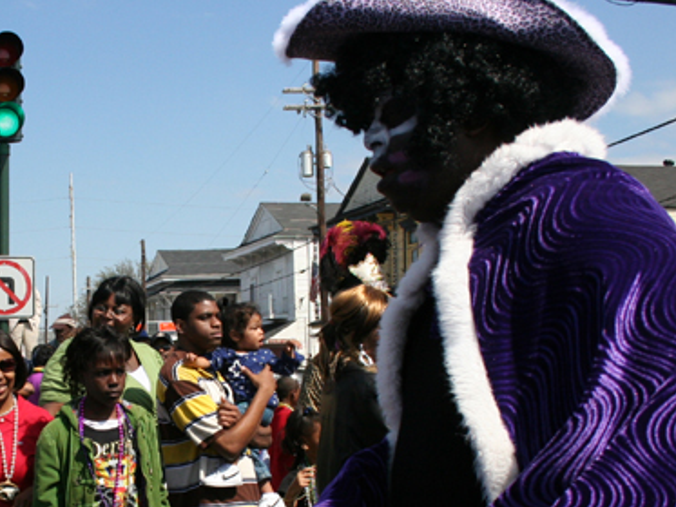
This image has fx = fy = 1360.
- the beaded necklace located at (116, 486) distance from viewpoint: 3.895 m.
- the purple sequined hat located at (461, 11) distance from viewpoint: 1.949 m.
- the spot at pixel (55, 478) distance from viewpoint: 3.910 m.
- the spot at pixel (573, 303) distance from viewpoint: 1.786 m.
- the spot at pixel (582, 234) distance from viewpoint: 1.795 m.
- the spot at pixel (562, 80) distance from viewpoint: 2.010 m.
